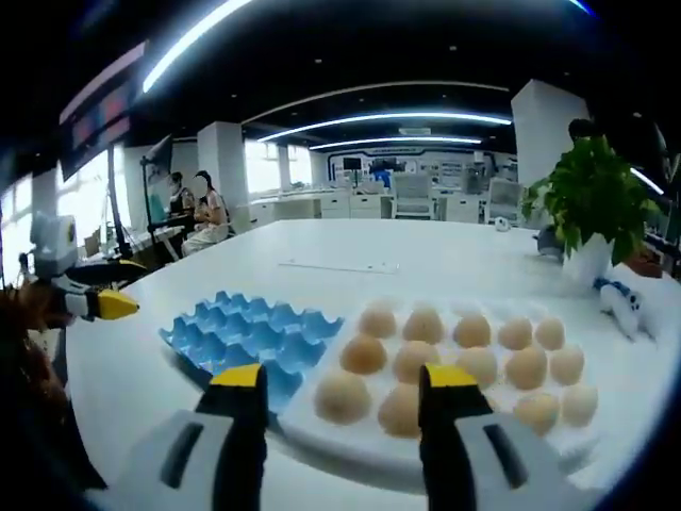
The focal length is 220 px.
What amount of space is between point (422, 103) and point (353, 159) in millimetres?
2385

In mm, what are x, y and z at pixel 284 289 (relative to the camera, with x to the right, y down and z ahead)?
(-111, 49, 412)

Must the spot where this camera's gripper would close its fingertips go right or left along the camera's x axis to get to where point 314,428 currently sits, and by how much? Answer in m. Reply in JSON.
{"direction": "left", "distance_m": 0.032}

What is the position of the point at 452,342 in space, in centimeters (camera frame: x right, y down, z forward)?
(10.9, 7.9, 19.4)

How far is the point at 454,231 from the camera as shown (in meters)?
0.74

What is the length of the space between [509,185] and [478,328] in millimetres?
2581

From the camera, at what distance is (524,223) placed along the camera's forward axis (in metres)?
1.94

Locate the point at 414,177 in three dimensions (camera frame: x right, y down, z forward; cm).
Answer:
(78.4, -95.1, 224.9)

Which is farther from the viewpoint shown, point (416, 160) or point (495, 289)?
point (416, 160)

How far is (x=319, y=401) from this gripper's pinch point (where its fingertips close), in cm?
5.9

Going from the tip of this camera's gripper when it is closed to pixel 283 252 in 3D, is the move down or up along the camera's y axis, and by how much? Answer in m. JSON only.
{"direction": "up", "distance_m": 0.086}

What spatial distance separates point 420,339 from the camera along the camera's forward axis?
0.20 meters

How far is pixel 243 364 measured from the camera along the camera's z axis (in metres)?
0.20

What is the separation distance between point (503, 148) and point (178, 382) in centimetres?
740.3

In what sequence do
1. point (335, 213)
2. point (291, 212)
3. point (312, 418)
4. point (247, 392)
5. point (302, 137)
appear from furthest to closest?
point (302, 137), point (291, 212), point (335, 213), point (312, 418), point (247, 392)

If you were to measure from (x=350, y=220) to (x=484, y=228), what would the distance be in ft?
2.02

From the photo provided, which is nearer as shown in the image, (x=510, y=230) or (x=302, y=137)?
(x=510, y=230)

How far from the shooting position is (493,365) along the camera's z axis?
0.14 m

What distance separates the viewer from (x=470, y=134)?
478.7 centimetres

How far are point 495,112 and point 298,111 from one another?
13.631ft

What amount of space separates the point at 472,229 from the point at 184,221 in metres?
2.57

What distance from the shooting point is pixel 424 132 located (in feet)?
16.71

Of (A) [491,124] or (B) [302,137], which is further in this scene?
(B) [302,137]

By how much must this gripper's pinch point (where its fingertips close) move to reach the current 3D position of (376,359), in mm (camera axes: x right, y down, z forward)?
(17, 26, 49)

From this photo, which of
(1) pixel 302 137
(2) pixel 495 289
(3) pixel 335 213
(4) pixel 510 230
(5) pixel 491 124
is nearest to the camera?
(2) pixel 495 289

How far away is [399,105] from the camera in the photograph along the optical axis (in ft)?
11.91

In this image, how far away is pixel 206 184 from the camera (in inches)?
72.47
